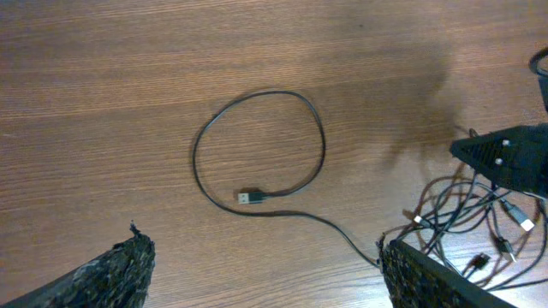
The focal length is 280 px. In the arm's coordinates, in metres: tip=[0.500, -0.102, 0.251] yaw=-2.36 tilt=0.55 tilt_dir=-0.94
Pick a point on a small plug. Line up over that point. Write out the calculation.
Small plug: pixel (503, 244)
Where the gripper would land: (255, 198)
Error right in the picture ~ 0.343 m
Error up in the picture ~ -0.064 m
Picture right, in the arm's axes = (cos(yaw), sin(yaw)) = (cos(-2.36), sin(-2.36)) = (-0.710, -0.704)
Picture up, in the arm's axes = (-sin(yaw), cos(yaw)) = (0.704, -0.710)
Move = error right * picture right + error up * picture up = 0.343 * (-0.710, -0.704) + (-0.064) * (0.704, -0.710) = (-0.289, -0.196) m
New position = tip + move = (0.500, -0.102) + (-0.289, -0.196) = (0.211, -0.298) m
Length of the move = sqrt((-0.289)**2 + (-0.196)**2) = 0.349 m
Already lined up (within 0.02 m)? 0.349 >= 0.02, so no
